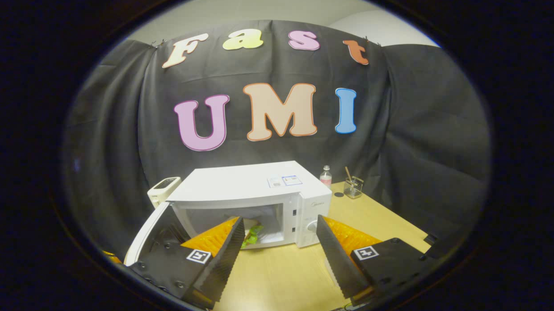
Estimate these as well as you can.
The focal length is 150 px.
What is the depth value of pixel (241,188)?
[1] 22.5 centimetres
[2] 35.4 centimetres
2
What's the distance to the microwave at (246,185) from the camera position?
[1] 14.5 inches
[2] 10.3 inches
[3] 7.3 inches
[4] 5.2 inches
1
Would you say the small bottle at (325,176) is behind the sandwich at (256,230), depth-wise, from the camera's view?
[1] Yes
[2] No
1
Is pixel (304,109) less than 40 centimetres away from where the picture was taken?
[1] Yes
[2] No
2
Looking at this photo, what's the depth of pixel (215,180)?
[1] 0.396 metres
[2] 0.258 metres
1
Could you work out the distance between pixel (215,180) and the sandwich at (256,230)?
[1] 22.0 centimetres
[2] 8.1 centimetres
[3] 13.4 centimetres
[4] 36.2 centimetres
1
